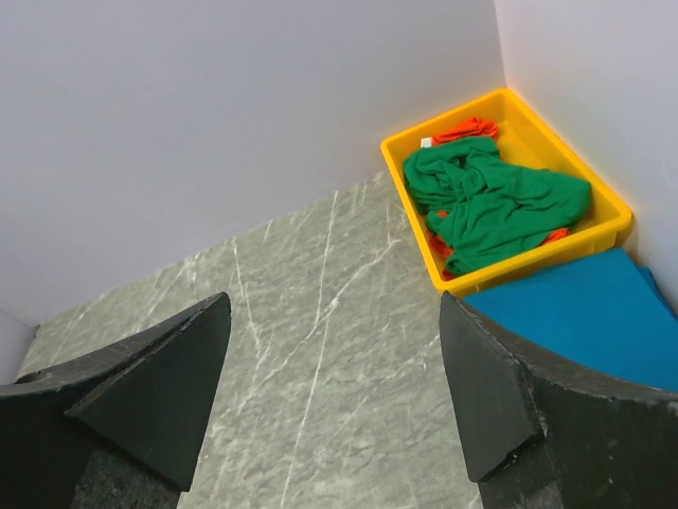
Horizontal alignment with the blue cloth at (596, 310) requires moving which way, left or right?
right
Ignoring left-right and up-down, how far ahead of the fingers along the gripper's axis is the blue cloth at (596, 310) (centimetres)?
17.3
